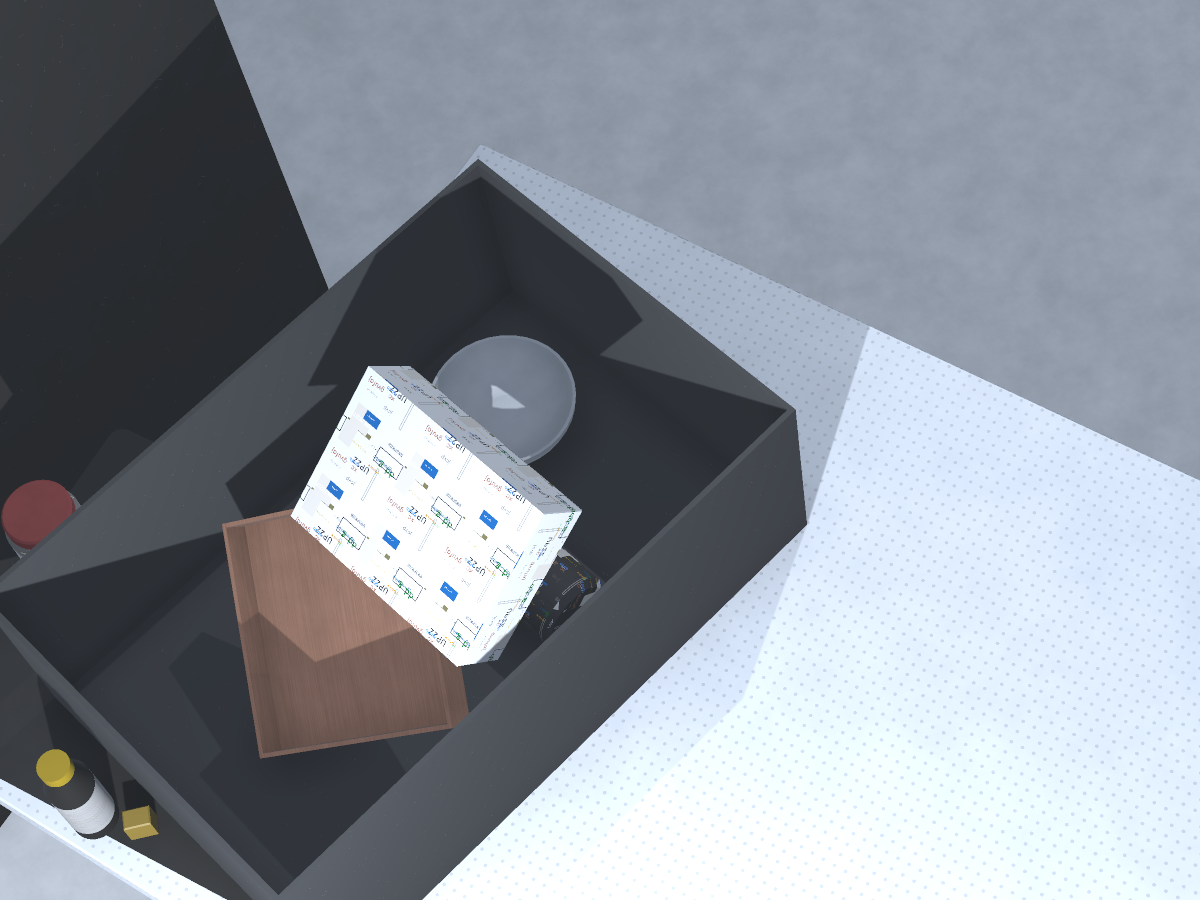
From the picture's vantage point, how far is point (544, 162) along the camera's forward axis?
3.481 meters

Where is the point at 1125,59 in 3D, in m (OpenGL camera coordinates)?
(0.720, 0.535, -3.450)

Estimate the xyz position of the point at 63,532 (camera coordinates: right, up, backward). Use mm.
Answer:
(-466, -72, -2190)

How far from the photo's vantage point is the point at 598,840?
2.225 m

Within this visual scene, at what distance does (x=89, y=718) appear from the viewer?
2167 millimetres

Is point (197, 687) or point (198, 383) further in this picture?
point (198, 383)

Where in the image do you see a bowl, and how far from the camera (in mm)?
(512, 391), 2446 mm

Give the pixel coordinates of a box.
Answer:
(434, 514)

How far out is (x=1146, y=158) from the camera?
11.054 ft

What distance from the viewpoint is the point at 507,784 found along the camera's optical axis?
7.213 feet

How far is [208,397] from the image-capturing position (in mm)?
2232

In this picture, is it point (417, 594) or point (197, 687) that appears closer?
point (417, 594)

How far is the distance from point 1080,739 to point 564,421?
1.864 feet

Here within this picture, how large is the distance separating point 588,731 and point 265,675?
0.299 metres

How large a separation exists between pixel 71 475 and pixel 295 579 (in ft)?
2.273

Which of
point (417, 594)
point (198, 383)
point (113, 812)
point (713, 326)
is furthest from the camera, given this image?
point (198, 383)

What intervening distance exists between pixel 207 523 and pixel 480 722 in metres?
0.420

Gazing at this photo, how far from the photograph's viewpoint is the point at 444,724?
2.181 m

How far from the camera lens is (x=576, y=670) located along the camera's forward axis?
7.070ft
